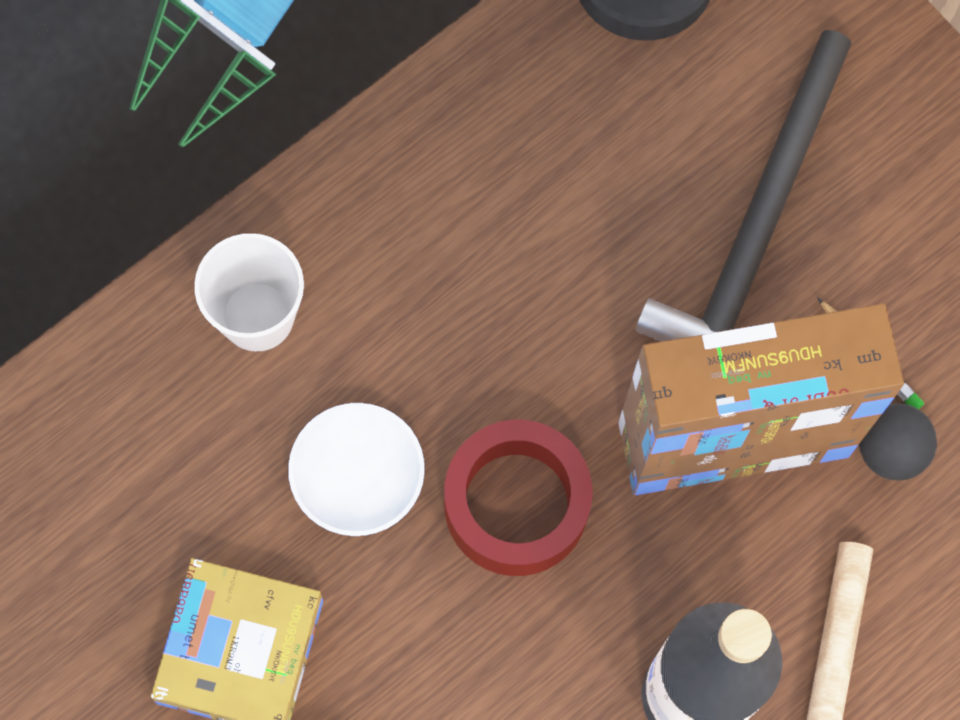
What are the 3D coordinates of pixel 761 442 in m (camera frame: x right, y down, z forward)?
(0.196, 0.058, 1.619)

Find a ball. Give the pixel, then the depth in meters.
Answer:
[899,443], 1.678 meters

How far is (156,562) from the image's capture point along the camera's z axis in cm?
170.2

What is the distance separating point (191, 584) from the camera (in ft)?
5.426

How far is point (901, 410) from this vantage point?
1.690 m

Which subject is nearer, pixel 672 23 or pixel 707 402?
pixel 707 402

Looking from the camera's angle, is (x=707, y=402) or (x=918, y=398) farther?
(x=918, y=398)

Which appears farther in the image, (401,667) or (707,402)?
(401,667)

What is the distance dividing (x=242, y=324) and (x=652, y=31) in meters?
0.389

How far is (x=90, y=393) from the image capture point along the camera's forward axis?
5.693 ft

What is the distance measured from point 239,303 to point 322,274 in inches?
2.63

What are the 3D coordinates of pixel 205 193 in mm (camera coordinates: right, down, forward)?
(-271, -164, 2292)

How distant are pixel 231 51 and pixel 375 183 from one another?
32.8cm

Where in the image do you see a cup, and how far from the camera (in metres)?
[250,290], 1.754 metres

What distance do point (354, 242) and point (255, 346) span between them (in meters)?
0.118

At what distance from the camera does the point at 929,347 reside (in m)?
1.755

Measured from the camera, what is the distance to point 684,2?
178.8 centimetres

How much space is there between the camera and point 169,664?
5.376 feet

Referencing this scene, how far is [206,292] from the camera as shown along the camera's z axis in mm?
1696
